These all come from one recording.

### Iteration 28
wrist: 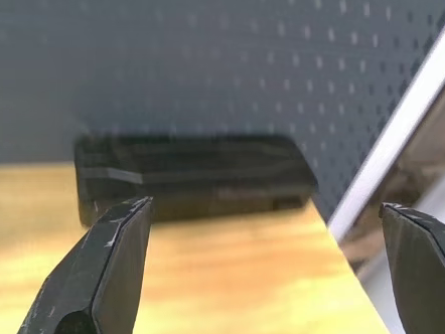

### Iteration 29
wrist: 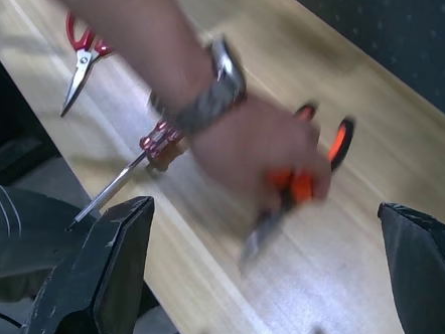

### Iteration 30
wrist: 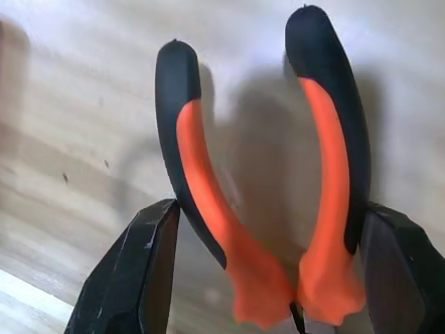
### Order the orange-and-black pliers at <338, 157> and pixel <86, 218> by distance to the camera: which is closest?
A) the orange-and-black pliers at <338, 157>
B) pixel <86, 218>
A

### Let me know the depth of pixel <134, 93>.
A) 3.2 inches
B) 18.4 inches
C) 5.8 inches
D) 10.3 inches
C

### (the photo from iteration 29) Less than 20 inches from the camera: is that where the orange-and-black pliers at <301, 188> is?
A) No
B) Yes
B

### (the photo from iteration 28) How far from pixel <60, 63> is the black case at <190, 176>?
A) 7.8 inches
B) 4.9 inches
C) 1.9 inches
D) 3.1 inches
B

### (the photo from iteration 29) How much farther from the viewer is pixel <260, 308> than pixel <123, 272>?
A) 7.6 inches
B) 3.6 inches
A

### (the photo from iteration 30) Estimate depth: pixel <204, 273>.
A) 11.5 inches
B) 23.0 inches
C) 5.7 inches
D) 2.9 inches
C

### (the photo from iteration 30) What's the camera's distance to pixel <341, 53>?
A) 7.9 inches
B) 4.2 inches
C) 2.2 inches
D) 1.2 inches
B

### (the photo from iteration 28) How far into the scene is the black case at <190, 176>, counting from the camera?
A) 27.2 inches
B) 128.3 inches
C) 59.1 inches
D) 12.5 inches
D

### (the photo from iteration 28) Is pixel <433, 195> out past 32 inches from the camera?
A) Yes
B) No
B

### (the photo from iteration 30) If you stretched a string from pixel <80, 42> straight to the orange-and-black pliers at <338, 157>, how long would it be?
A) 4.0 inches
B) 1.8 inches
A

